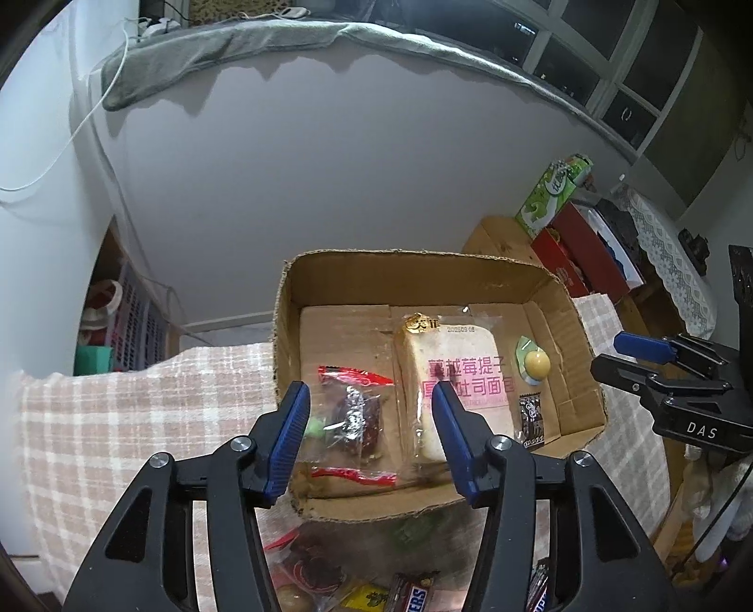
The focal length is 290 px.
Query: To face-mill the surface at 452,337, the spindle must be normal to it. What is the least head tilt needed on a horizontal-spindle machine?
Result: ~88°
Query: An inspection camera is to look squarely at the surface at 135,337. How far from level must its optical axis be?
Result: ~2°
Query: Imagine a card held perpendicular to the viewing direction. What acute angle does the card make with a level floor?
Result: ~34°
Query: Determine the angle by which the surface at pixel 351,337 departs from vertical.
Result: ~88°
